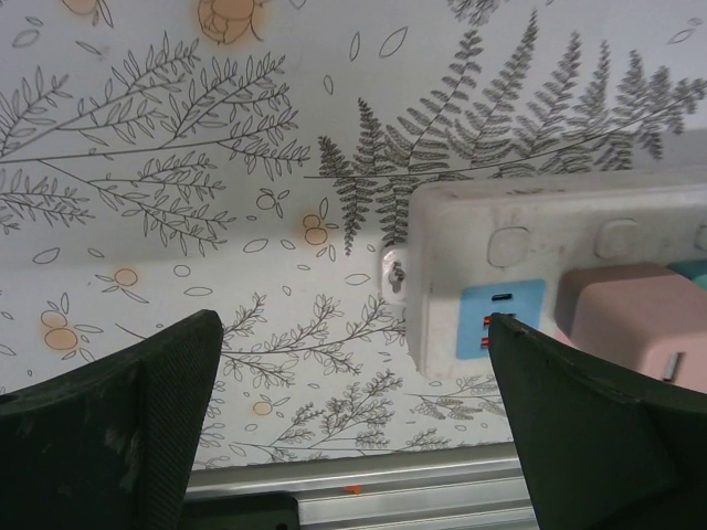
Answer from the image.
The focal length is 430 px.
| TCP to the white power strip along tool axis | 2.4 centimeters. |
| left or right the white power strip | Right. |
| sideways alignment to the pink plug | 8.7 centimeters right. |
